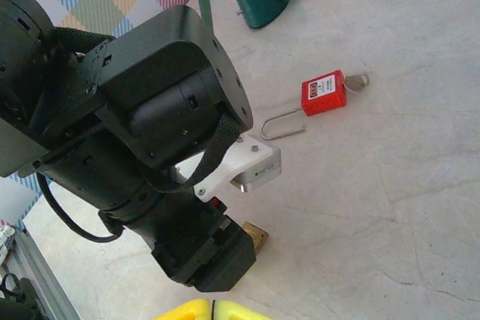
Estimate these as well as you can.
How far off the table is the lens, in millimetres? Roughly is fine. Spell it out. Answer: two hundred eighty-seven millimetres
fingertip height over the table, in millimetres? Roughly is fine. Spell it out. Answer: two hundred five millimetres
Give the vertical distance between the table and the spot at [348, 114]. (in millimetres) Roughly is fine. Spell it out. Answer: zero millimetres
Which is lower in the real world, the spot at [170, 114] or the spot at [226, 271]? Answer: the spot at [226, 271]
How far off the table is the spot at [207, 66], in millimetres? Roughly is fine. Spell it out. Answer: two hundred thirteen millimetres
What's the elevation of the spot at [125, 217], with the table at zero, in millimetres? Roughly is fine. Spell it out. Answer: one hundred fifty-seven millimetres
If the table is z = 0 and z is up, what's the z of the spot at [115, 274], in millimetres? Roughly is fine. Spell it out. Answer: zero millimetres
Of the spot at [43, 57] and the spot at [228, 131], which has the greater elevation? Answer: the spot at [43, 57]
